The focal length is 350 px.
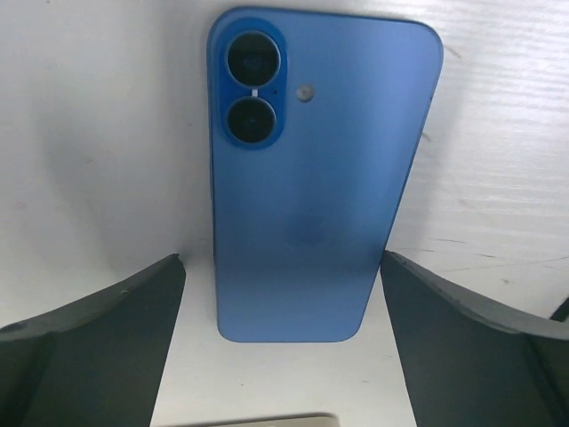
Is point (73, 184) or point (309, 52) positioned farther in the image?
point (73, 184)

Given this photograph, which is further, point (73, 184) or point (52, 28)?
point (73, 184)

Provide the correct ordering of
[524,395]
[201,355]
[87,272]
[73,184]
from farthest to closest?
[201,355], [87,272], [73,184], [524,395]

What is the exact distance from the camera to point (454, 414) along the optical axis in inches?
3.36

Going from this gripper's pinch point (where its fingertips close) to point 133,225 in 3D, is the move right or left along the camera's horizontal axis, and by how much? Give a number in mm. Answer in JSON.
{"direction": "left", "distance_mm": 59}

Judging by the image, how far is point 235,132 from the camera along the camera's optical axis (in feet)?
0.36

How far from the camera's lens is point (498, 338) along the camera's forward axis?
0.222 feet

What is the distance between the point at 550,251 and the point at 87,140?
0.652 ft

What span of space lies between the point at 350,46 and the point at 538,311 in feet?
0.57

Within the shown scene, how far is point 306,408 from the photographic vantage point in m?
0.23

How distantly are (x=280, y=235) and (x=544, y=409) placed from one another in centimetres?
9.4

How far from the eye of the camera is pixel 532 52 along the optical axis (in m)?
0.11

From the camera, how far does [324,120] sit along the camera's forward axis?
0.11 meters

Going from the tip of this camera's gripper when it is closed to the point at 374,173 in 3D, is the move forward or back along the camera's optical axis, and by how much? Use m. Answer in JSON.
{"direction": "back", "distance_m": 0.025}

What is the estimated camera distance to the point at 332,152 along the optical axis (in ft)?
0.39

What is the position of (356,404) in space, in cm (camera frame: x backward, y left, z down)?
(-22.8, -4.7, 12.3)

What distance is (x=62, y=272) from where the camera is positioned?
15.0 cm

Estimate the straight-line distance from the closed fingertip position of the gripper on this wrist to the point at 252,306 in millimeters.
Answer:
29

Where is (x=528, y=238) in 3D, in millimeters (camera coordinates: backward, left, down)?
(-154, -109, 9)

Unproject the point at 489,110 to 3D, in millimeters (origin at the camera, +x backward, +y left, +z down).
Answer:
(-118, -70, -37)

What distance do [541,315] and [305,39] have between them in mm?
190

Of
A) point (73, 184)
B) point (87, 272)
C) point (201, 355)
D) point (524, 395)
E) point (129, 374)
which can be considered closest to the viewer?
point (524, 395)

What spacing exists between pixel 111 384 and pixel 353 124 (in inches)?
4.00

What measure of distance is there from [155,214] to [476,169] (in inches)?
4.94

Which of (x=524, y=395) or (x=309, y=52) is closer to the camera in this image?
(x=524, y=395)

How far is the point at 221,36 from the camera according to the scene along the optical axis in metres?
0.10

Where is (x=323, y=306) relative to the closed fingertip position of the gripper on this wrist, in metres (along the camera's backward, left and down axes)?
(-0.013, -0.019, 0.024)
